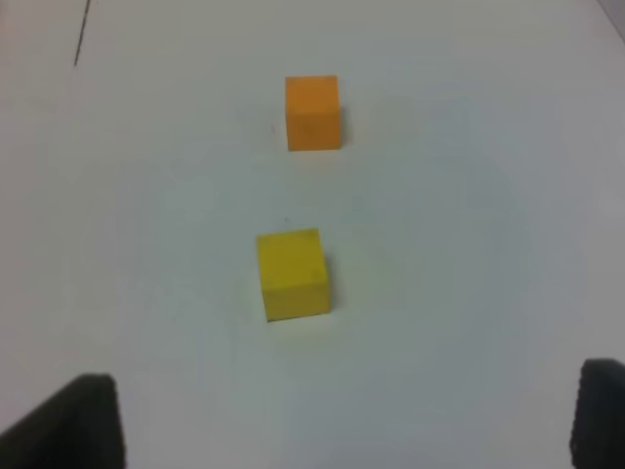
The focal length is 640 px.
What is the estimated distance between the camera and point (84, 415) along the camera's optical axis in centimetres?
10.4

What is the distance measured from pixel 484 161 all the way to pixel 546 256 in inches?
3.78

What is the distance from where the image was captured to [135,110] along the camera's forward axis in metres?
0.536

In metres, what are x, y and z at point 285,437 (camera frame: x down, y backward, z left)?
(0.114, -0.361, 0.015)

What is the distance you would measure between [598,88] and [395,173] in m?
0.207

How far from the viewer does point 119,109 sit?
53.7 centimetres

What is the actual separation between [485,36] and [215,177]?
0.970 feet

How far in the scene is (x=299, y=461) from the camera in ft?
1.158

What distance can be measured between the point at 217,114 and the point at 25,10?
0.247 metres

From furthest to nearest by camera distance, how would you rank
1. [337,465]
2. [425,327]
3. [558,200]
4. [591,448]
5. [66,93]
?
[66,93] > [558,200] > [425,327] > [337,465] > [591,448]

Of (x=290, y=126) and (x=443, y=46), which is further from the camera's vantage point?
(x=443, y=46)

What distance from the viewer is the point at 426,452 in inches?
13.99

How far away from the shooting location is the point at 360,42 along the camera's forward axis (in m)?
0.596

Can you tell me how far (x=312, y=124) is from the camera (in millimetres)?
480

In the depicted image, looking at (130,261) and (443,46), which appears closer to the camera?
(130,261)

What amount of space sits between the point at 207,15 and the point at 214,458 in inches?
16.97

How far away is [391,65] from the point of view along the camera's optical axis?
0.573 metres

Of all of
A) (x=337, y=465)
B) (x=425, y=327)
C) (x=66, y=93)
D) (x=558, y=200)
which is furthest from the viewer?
(x=66, y=93)

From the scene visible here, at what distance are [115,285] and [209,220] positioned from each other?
79 millimetres

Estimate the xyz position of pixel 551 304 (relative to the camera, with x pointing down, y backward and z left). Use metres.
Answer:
(0.045, -0.416, -0.155)

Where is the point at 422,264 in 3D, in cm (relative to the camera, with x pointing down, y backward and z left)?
(2.0, -43.6, -7.5)

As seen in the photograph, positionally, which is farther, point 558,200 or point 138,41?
point 138,41

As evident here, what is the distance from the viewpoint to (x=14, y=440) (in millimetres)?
93
